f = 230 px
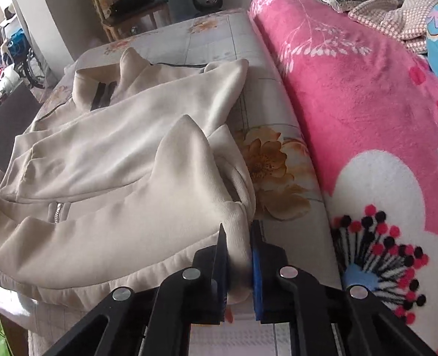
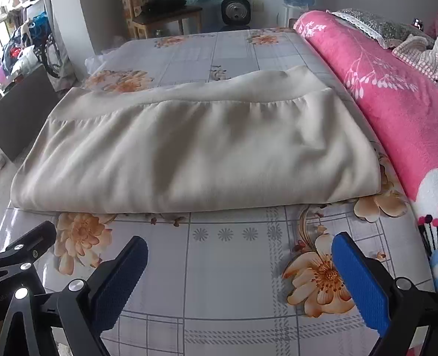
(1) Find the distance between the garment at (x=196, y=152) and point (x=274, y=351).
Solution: Around 21.3 centimetres, point to point.
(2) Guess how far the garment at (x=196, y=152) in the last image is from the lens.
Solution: The camera is 24.7 centimetres from the garment at (x=196, y=152) in the last image.
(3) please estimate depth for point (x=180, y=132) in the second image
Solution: The depth is 25.6 centimetres.
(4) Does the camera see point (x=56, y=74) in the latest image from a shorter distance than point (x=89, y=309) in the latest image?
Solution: no
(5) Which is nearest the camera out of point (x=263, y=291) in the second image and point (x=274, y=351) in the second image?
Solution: Point (x=274, y=351) in the second image is closer.
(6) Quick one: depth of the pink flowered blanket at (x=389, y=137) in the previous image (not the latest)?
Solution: About 19.3 centimetres.
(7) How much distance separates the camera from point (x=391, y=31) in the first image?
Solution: 33.3 centimetres.
